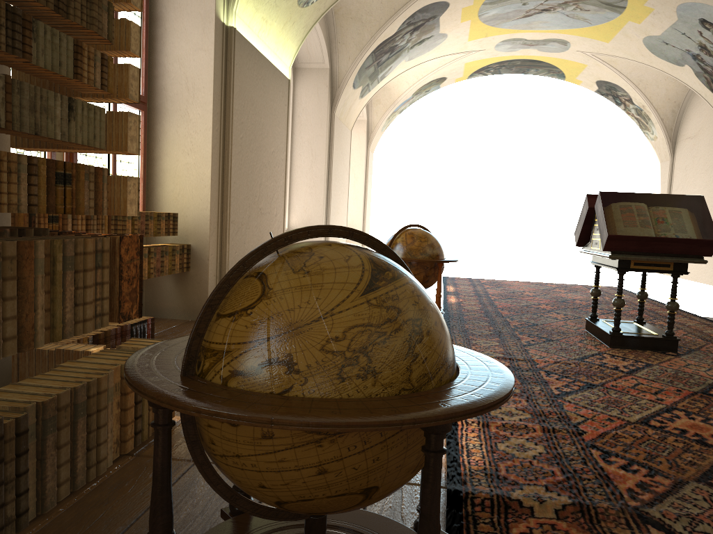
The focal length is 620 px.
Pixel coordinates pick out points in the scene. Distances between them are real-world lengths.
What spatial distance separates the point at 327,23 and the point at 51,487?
14.0 metres

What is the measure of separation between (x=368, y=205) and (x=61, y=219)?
19.9m

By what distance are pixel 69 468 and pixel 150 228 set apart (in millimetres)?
4408

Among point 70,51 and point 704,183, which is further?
point 704,183

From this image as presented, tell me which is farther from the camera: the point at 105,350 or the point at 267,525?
the point at 105,350

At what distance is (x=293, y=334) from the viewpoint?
1.70m

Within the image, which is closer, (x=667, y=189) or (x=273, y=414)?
(x=273, y=414)

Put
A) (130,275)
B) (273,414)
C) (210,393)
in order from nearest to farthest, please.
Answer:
1. (273,414)
2. (210,393)
3. (130,275)

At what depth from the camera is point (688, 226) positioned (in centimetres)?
732

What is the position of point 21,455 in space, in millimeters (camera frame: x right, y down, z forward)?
(-1448, 763, 2667)

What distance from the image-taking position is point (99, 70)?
12.2 ft

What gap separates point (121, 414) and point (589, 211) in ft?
22.5

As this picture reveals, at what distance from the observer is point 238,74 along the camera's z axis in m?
8.67

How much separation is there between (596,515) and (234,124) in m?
7.08

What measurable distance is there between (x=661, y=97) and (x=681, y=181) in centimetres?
298

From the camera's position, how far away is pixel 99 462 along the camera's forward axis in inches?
129

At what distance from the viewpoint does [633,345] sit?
7.64 m

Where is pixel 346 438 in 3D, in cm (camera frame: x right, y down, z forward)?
(-3, 44, 169)

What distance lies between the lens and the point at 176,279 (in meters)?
8.33

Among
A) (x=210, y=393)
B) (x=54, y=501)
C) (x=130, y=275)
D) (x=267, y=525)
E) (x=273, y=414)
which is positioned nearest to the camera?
(x=273, y=414)

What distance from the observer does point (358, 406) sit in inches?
62.9

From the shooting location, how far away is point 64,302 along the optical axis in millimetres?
3519

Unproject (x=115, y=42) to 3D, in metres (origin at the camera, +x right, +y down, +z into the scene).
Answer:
(-1.56, -1.54, 4.01)
